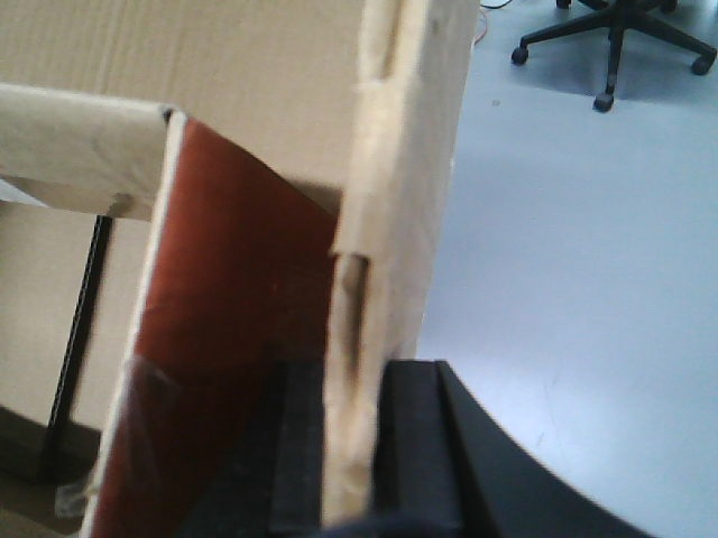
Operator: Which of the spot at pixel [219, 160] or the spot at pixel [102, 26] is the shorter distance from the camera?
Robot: The spot at pixel [219, 160].
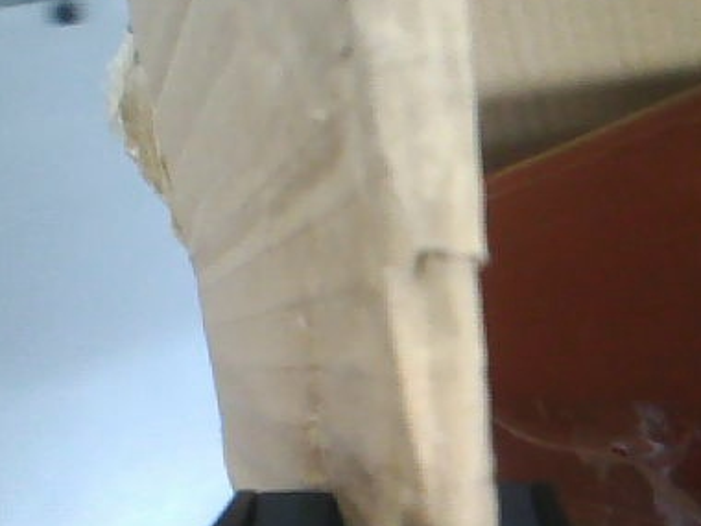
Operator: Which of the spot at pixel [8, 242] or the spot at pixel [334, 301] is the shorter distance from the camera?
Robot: The spot at pixel [334, 301].
